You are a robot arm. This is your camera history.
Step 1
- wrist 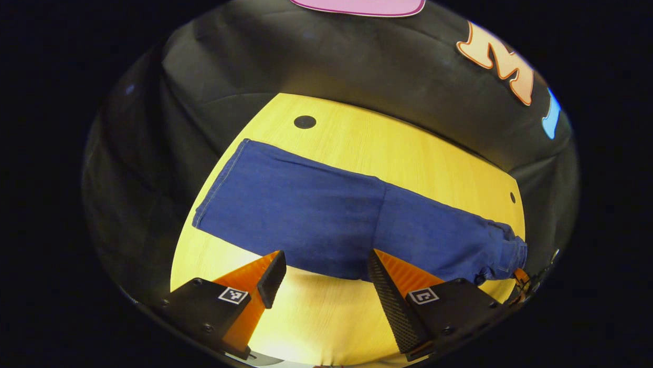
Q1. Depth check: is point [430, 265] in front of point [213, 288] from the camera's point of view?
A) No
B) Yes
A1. A)

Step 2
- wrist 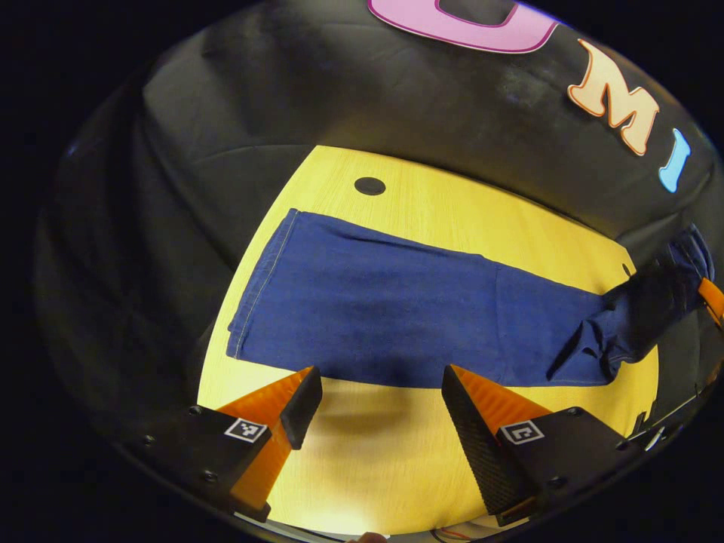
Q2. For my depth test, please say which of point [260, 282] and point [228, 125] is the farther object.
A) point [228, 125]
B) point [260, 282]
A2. A)

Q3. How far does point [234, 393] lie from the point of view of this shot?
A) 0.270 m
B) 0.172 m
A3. B)

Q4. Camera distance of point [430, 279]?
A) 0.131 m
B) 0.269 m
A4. B)

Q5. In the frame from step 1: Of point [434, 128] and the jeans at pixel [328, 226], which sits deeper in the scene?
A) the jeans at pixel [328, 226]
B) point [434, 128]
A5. B)

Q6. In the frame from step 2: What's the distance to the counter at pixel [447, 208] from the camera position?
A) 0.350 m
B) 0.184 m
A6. A)

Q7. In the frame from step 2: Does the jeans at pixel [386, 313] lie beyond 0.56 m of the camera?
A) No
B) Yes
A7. A)

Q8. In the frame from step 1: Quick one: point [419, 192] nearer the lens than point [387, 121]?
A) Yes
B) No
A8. A)

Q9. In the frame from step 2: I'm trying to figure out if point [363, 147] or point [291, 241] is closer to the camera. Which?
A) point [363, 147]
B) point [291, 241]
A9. B)

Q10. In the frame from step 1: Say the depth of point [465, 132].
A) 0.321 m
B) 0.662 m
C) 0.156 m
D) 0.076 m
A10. A)

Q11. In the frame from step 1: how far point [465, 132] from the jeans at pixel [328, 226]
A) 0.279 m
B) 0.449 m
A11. B)

